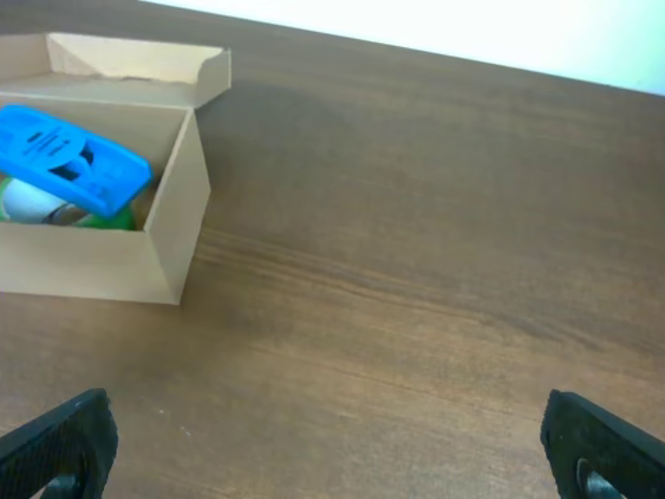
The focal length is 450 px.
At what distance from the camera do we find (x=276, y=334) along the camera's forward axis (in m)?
0.37

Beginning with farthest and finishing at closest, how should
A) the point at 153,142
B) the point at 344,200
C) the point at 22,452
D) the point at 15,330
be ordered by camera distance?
1. the point at 344,200
2. the point at 153,142
3. the point at 15,330
4. the point at 22,452

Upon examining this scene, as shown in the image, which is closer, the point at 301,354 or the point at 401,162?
the point at 301,354

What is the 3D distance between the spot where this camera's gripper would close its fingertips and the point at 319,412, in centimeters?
25.7

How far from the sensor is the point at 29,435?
70 millimetres

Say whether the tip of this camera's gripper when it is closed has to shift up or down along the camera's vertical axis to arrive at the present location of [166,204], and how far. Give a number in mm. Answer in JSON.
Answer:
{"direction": "up", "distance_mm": 67}

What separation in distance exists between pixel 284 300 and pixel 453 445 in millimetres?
175

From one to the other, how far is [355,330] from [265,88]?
1.128ft

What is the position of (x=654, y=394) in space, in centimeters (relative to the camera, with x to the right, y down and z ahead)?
(26.2, 11.8, 36.2)

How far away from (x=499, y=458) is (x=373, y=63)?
0.50 m

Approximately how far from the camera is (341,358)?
36.3cm

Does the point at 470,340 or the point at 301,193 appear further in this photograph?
the point at 301,193

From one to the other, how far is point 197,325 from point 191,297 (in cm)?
2.8

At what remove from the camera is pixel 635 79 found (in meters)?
0.61

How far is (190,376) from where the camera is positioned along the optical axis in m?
0.34

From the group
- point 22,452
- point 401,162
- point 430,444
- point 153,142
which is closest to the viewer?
point 22,452

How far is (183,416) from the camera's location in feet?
1.08

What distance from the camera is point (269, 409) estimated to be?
335 millimetres

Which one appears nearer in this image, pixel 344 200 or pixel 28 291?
pixel 28 291

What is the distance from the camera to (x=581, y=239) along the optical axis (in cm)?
45.3

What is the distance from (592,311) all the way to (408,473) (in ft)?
0.74

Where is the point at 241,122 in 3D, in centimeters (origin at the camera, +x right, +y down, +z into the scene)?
(-10.5, -14.7, 52.1)

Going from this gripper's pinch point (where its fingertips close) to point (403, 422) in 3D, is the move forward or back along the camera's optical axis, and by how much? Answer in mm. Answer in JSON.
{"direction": "forward", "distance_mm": 242}

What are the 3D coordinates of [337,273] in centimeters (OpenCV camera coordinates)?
(0.5, 2.2, 40.9)

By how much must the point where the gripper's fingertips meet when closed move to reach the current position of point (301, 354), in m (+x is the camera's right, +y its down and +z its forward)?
(-0.025, 0.049, 0.267)

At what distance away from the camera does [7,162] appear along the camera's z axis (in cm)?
33.0

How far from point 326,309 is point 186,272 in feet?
0.41
